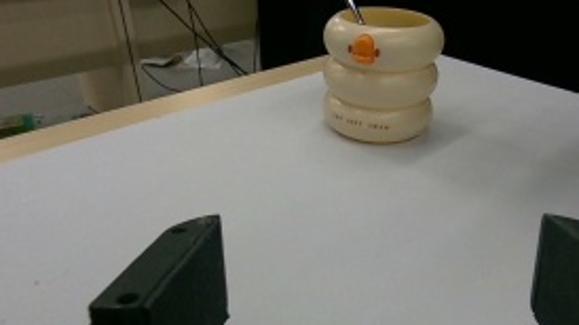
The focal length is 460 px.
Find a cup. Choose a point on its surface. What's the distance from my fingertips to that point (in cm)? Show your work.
Where the fingertips would meet: pixel (383, 241), depth ≈ 11.4 cm
Cup: pixel (379, 68), depth ≈ 36.8 cm
Forward = object depth − fingertip depth = 36.8 − 11.4 = 25.4 cm
Right of the fingertips ≈ 1.8 cm
Down from the fingertips ≈ -12.2 cm
Total distance = √(forward² + right² + down²) = √(25.4² + 1.8² + (-12.2)²) = 28.2 cm
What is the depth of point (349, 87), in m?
0.384
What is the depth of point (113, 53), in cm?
163.8
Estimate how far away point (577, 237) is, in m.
0.091
